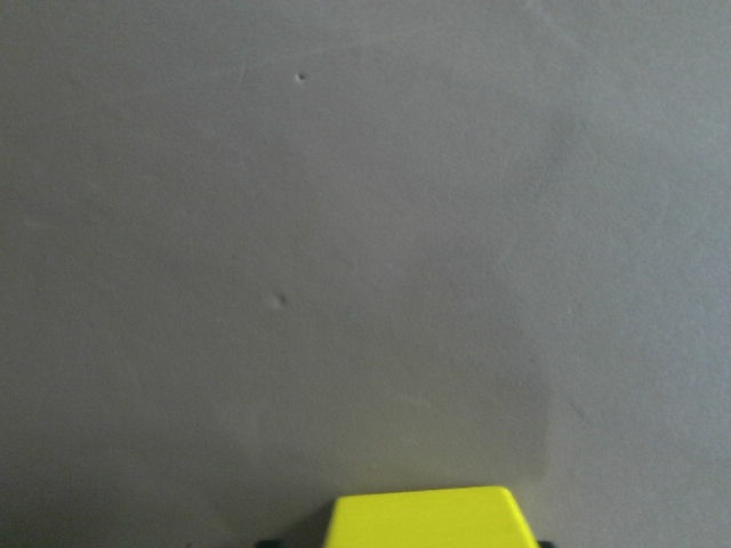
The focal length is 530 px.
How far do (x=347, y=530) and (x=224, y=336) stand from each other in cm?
6.4

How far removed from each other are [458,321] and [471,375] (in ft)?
0.053

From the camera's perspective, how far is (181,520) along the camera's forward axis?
160 millimetres

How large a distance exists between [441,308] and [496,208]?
0.033 metres

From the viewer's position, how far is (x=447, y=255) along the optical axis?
0.153m

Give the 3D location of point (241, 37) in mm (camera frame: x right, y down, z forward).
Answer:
(-36, -69, 153)

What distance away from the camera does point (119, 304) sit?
15.8cm

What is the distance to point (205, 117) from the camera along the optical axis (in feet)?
0.508

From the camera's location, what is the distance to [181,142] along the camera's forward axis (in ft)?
0.510

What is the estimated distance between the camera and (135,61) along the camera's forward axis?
0.155m

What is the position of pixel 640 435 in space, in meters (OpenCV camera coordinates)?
(0.079, 0.046, 0.153)

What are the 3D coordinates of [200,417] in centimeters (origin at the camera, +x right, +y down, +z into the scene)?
(-4.9, 4.2, 15.8)

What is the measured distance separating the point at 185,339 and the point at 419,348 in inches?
2.72

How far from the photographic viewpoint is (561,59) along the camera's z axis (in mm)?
149

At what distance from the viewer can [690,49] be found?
0.485 feet

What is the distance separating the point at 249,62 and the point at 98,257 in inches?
2.86

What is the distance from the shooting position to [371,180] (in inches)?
6.02

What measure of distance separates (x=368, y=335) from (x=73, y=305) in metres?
0.089
